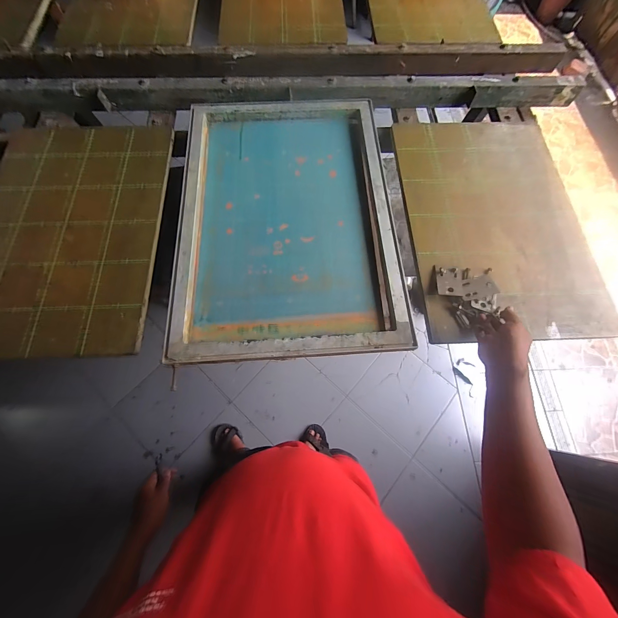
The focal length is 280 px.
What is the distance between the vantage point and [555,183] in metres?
0.699

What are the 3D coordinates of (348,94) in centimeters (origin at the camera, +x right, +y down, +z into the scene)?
(10.2, -55.9, 73.7)

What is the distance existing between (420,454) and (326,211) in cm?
119.3

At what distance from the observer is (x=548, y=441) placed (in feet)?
4.470

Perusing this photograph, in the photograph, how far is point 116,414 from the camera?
1315 millimetres

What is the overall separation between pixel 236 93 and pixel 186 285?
21.18 inches

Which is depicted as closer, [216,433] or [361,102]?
[361,102]

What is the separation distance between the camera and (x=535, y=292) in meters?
0.592

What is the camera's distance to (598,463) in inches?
38.71

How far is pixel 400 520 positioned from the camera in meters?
1.195

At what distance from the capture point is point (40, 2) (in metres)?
0.877

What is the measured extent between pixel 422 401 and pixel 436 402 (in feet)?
0.230

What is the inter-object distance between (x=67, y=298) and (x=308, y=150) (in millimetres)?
627

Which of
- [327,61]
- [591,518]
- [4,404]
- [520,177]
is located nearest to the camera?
[520,177]

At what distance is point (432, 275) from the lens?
0.598m

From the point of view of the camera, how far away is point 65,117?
0.768 meters

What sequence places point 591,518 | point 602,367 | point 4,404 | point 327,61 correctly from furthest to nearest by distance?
point 602,367
point 4,404
point 591,518
point 327,61

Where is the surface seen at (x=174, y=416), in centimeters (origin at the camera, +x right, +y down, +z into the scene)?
(-61.7, 49.2, 129.9)

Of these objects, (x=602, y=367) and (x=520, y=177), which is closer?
(x=520, y=177)

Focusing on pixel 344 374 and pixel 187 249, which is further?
pixel 344 374

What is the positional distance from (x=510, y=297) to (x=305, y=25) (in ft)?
3.294

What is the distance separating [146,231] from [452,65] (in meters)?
0.954

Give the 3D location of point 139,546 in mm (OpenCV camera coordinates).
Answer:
(-303, 424, 506)
